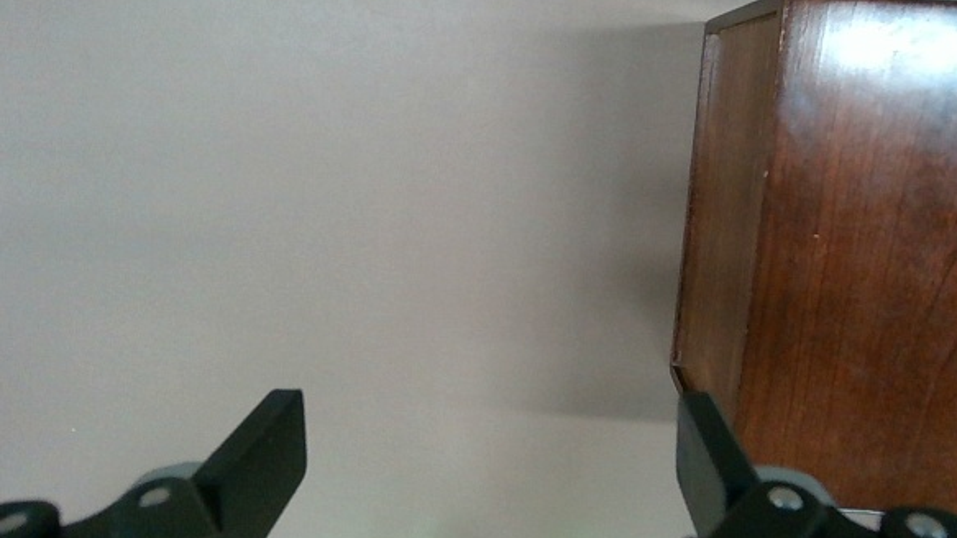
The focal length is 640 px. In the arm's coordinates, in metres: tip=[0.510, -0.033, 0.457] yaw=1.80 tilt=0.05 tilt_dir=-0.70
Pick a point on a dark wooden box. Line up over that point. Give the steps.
Dark wooden box: at (862, 322)
Going straight down, the gripper lands at: (539, 193)
Error right in the image ~ 0.216 m
Error up in the image ~ -0.062 m
Image right, in the arm's axes = (cos(yaw), sin(yaw)) = (cos(1.80), sin(1.80)) = (-0.227, 0.974)
Image up, in the arm's axes = (-sin(yaw), cos(yaw)) = (-0.974, -0.227)
Move = error right * image right + error up * image up = 0.216 * (-0.227, 0.974) + (-0.062) * (-0.974, -0.227) = (0.011, 0.224) m
New position = tip + move = (0.510, -0.033) + (0.011, 0.224) = (0.521, 0.191) m
Distance to move = sqrt(0.011**2 + 0.224**2) = 0.224 m
Lined up before the move (within 0.02 m)? 0.224 >= 0.02, so no
